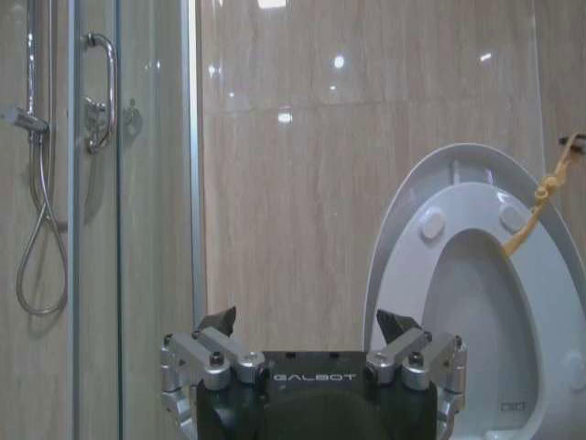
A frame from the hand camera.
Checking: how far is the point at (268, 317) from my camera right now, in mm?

Close to 885 mm.

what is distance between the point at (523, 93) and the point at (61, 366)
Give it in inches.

About 60.3 in, straight-line.

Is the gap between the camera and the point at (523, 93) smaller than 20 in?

No

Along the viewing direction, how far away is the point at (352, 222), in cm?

About 91.4 cm from the camera.

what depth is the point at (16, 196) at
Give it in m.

The point at (16, 196) sits about 0.928 m away.

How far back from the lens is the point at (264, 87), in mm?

It's about 956 mm away.

